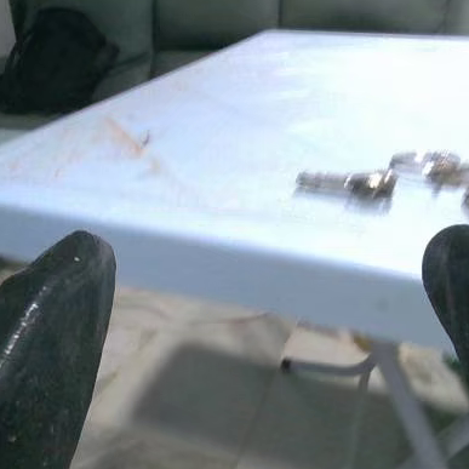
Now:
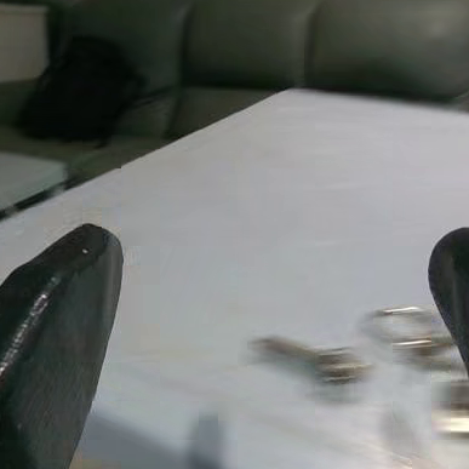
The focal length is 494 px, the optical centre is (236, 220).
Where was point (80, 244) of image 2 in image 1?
on the gripper
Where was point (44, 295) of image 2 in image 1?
on the gripper
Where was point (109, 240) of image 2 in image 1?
on the gripper
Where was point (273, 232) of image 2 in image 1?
[284, 122]
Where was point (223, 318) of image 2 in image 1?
[257, 172]
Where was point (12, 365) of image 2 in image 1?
on the gripper
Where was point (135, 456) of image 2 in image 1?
[202, 267]
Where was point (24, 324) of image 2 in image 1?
on the gripper
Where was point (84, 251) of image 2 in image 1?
on the gripper
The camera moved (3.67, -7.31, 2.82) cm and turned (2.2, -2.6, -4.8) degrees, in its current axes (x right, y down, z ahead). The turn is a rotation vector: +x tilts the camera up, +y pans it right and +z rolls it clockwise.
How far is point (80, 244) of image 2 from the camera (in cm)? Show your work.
Same point in image 1: it moves with the camera, so can't triangulate
Estimated depth ≈ 8.7 cm
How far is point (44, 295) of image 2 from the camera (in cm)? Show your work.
Same point in image 1: it moves with the camera, so can't triangulate
Estimated depth ≈ 7.0 cm
